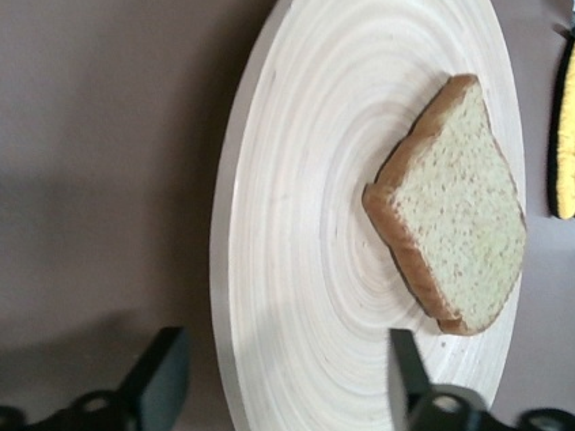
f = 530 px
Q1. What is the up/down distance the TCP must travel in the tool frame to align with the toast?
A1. The vertical component of the toast's offset from the gripper axis, in the wrist image, is 3.2 centimetres up.

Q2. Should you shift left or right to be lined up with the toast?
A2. For alignment with the toast, the direction of travel is right.

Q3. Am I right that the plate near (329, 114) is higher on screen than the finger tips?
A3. Yes.

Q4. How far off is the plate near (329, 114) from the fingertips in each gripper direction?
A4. The TCP reaches the plate after a tool-frame translation of 1.5 centimetres right, 8.2 centimetres up and 8.5 centimetres forward.

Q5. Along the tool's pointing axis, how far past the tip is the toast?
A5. Depth-wise, along the approach, the toast lies in front of the fingers by 14.9 centimetres.

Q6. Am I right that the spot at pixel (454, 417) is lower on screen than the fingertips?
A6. Yes.

